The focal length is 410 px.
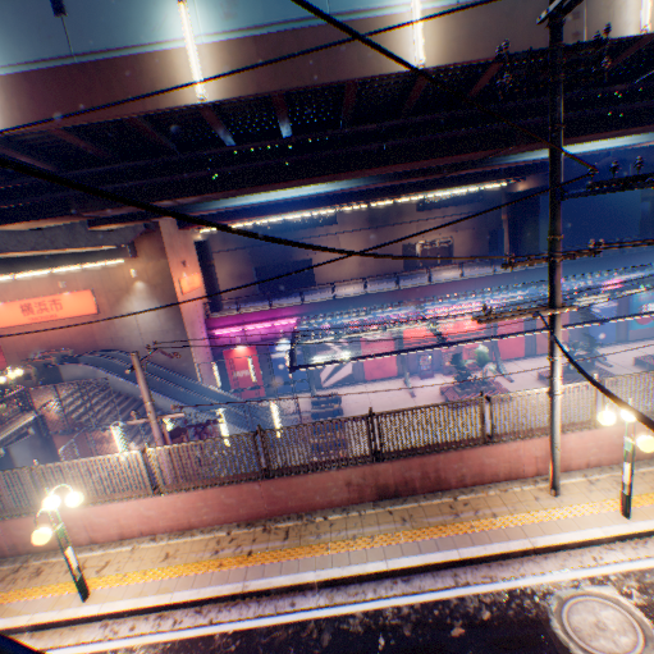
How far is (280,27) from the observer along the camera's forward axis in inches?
367

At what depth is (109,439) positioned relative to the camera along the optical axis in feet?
66.0

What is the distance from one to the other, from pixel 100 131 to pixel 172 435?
848cm

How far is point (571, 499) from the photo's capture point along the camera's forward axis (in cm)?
840

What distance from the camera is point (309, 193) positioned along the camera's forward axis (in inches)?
730

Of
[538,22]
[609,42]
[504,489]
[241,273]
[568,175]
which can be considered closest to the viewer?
[538,22]

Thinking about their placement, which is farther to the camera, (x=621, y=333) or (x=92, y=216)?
(x=621, y=333)

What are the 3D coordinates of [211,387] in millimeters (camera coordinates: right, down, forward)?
(-7957, 4242, 28284)

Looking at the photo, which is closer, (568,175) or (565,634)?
(565,634)

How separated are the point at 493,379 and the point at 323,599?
24440 millimetres

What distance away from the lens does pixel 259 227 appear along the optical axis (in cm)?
5149

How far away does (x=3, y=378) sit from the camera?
19.0 m

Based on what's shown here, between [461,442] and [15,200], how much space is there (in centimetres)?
1463

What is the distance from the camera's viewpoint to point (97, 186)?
43.3 ft

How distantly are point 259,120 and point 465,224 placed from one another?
4390 cm

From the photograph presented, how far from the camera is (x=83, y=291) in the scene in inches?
1050

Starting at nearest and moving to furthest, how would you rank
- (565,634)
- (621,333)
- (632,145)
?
1. (565,634)
2. (632,145)
3. (621,333)

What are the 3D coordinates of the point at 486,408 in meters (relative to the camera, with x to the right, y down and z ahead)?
(10.19, 5.27, 25.61)

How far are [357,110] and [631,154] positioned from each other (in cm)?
1909

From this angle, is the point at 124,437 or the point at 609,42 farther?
the point at 124,437

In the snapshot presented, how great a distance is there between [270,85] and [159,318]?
68.5 feet

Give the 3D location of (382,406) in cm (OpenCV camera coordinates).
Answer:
(387, 564, 2838)

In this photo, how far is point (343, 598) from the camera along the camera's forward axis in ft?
23.5
